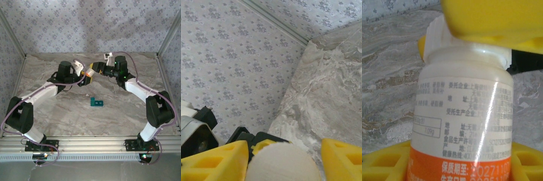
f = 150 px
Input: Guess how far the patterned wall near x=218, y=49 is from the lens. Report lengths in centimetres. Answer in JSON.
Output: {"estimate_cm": 64.8}
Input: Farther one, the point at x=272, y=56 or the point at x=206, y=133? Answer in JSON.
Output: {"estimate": "point at x=272, y=56"}
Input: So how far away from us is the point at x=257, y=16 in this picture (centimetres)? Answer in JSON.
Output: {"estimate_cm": 68.2}
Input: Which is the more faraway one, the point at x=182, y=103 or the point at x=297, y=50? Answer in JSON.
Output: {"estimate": "point at x=297, y=50"}
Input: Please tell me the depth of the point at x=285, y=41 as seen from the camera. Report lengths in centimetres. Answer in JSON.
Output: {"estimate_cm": 74.0}
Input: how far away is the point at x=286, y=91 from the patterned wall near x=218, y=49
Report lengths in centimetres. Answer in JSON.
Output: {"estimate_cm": 35.1}
